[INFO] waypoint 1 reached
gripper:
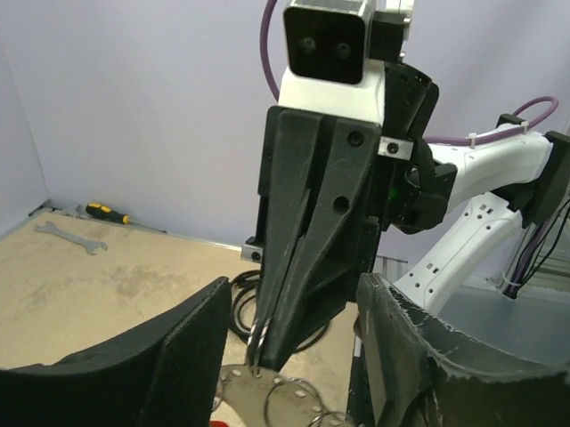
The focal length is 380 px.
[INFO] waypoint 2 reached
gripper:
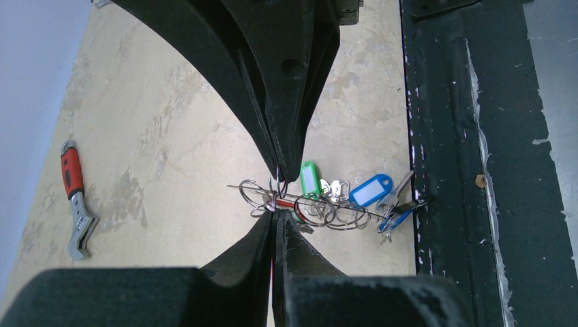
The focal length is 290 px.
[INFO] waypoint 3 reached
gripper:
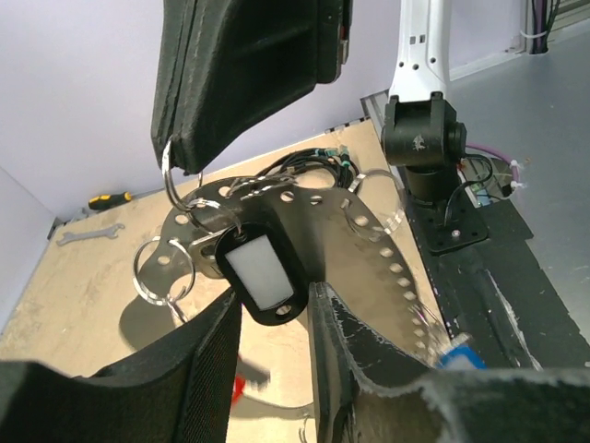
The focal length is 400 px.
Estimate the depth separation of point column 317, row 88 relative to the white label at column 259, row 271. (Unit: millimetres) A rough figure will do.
about 601 millimeters
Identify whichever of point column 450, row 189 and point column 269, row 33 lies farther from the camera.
point column 450, row 189
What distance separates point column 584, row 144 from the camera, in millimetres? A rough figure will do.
about 496 millimeters
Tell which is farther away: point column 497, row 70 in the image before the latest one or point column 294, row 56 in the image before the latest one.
point column 497, row 70 in the image before the latest one
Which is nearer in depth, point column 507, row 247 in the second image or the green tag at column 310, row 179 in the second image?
point column 507, row 247 in the second image
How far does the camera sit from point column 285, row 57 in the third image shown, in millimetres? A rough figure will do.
about 149 millimeters
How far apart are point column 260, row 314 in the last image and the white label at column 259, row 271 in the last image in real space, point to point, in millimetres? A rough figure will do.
about 17 millimeters
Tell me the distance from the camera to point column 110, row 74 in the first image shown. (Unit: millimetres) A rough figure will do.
about 739 millimeters
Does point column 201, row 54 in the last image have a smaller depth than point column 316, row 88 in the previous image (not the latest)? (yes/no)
yes
